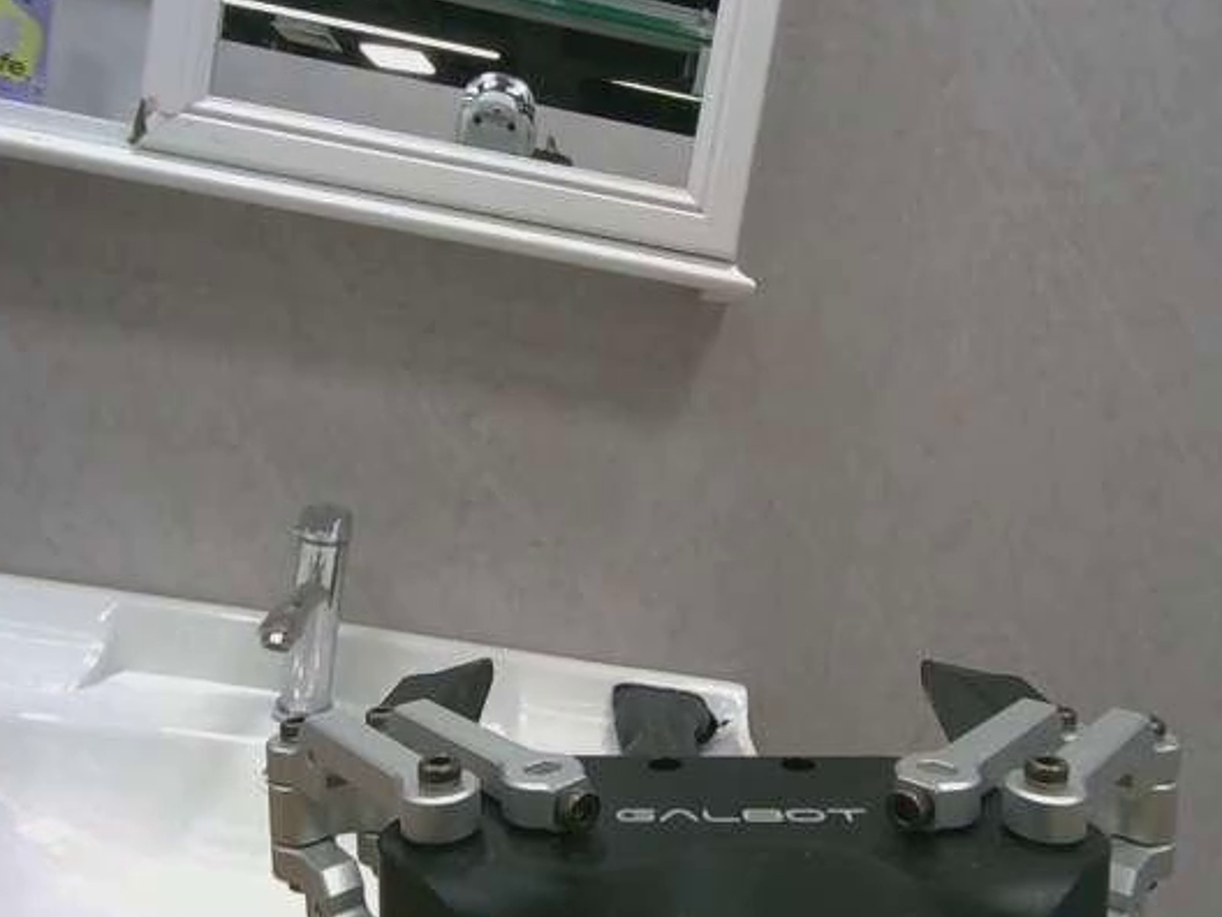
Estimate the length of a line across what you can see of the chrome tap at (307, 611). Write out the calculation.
Physical span ≈ 4.8 cm
Endpoints: (273, 608), (338, 615)
Span in pixels = √((338 - 273)² + (615 - 608)²) = 65 px
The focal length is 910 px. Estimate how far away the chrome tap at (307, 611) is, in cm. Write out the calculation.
Distance from the camera = focal length × physical span / span in pixels = 910 × 4.8 / 65 = 67.2 cm
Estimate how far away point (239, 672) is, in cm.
73.4
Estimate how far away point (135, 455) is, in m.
0.737
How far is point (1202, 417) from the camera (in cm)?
80.4
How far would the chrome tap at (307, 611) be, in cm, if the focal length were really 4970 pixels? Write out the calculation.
Distance from the camera = focal length × physical span / span in pixels = 4970 × 4.8 / 65 = 367.0 cm
